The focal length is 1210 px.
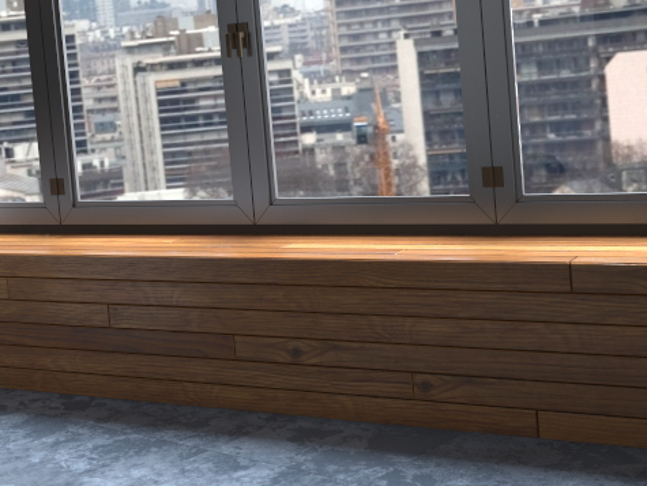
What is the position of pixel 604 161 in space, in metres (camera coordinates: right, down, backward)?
(0.90, -0.26, -3.92)

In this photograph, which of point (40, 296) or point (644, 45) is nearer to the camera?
point (644, 45)

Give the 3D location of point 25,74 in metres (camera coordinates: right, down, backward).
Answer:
(-1.26, -0.71, -5.01)

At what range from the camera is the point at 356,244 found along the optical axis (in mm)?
4167

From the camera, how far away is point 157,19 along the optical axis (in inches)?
183

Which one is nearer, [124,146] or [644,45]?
[644,45]

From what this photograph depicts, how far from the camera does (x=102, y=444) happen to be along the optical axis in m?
3.93

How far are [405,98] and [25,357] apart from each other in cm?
176

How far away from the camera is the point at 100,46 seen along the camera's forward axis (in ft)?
15.8

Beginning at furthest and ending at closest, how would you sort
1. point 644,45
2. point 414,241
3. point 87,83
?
point 87,83
point 414,241
point 644,45

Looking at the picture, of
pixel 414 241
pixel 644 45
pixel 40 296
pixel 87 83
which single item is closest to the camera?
pixel 644 45

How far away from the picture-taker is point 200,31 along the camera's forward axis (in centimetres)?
456

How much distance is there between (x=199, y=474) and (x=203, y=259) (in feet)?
2.78

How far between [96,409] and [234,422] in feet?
1.93

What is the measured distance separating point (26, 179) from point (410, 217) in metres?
1.80

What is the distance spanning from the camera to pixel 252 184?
14.9 feet

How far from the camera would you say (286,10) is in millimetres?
4365

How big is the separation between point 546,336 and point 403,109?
102 cm

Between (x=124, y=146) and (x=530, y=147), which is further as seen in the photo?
(x=124, y=146)

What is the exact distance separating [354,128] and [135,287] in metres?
0.97

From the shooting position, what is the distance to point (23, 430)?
4137mm

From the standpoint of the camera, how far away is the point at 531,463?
3477 millimetres

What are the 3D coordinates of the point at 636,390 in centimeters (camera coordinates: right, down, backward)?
(89, 41, -351)
